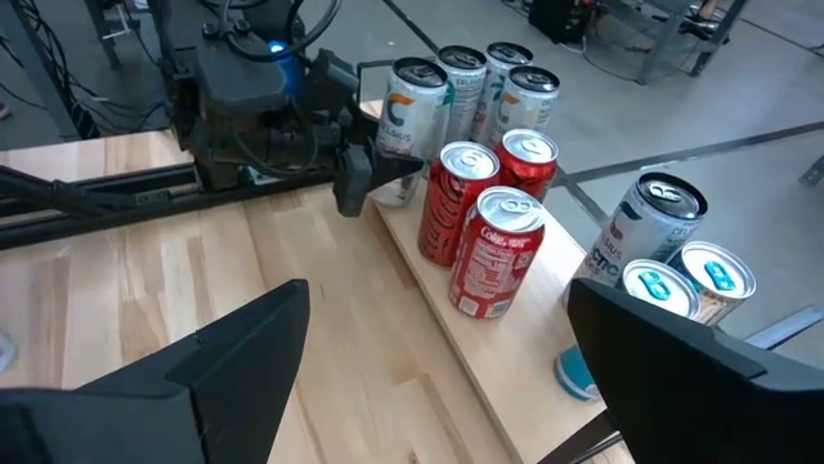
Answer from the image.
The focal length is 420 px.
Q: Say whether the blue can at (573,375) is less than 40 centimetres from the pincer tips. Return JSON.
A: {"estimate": true}
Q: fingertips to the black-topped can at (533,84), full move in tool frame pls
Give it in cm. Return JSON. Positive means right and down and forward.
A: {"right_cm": 11.7, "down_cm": -4.3, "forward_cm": 35.9}
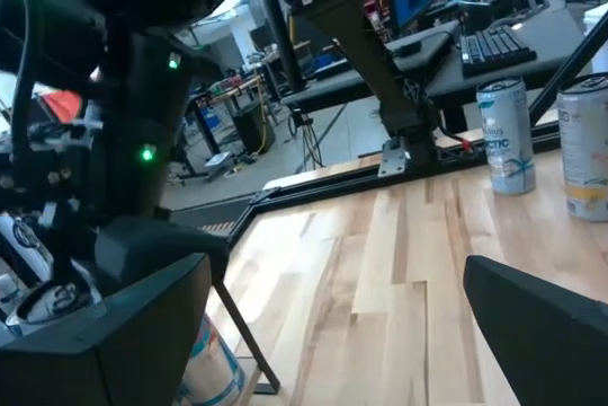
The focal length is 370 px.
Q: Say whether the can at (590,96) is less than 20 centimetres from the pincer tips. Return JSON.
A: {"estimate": false}
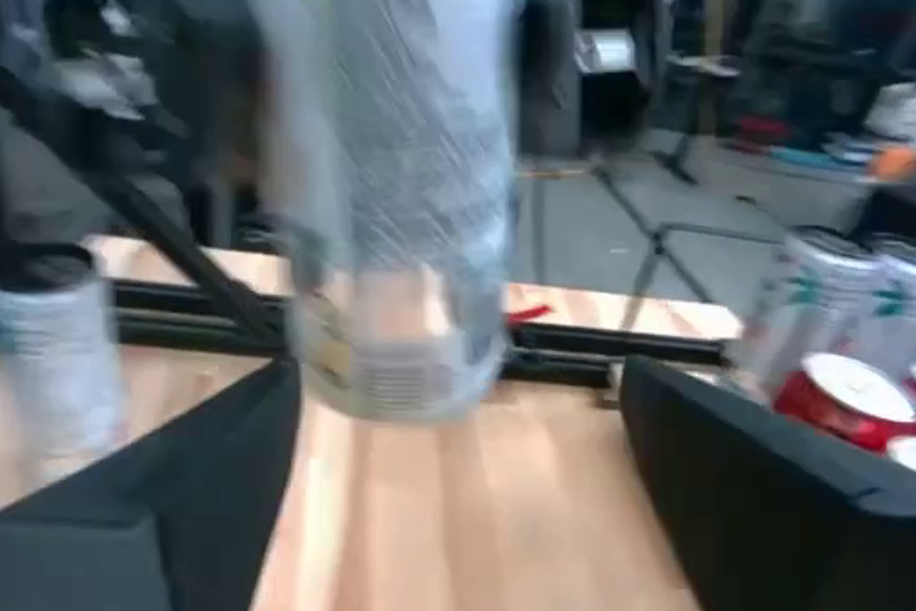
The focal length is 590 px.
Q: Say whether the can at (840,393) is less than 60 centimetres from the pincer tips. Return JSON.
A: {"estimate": true}
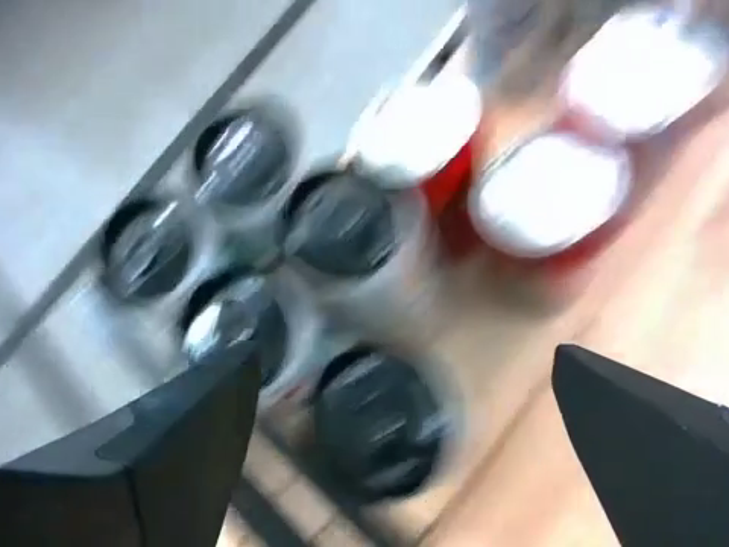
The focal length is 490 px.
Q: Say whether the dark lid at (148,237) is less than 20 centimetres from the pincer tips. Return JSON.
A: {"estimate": true}
